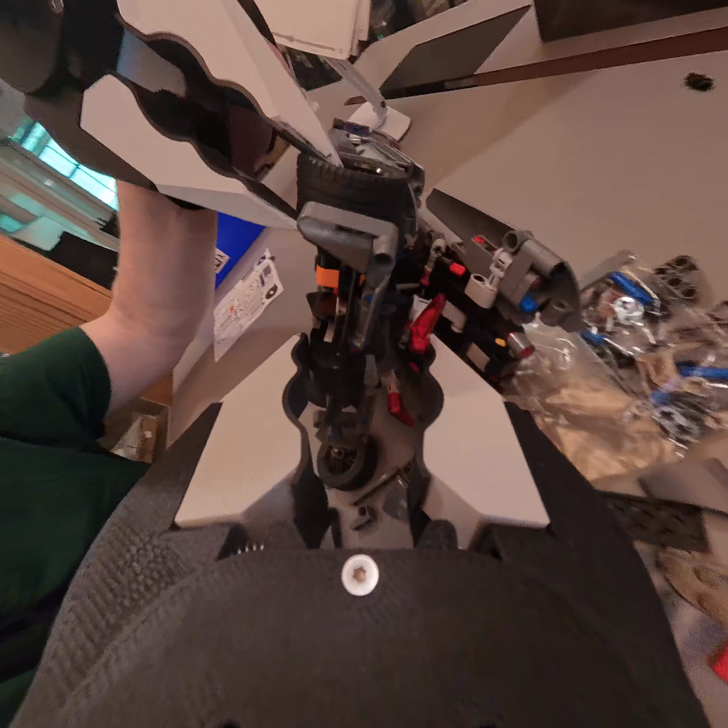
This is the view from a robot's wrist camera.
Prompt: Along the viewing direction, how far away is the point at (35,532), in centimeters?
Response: ~29.1 cm

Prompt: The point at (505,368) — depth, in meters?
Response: ~0.135 m

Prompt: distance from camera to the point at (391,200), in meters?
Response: ~0.102 m

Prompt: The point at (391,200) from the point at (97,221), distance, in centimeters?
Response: ~597.3 cm

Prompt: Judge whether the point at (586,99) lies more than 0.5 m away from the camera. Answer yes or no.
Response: no

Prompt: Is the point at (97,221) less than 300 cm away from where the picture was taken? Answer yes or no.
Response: no

